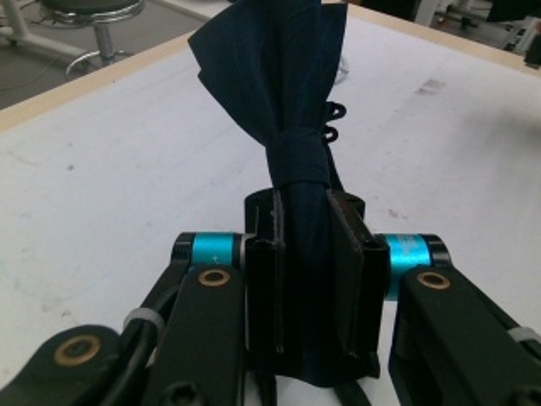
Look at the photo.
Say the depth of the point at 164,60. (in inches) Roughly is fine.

about 18 in

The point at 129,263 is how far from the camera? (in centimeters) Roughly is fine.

about 26 cm

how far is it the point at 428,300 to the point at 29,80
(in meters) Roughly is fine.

about 1.93 m

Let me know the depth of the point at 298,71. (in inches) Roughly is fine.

about 4 in

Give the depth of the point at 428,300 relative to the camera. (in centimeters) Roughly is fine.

about 6 cm

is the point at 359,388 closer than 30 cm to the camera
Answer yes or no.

yes

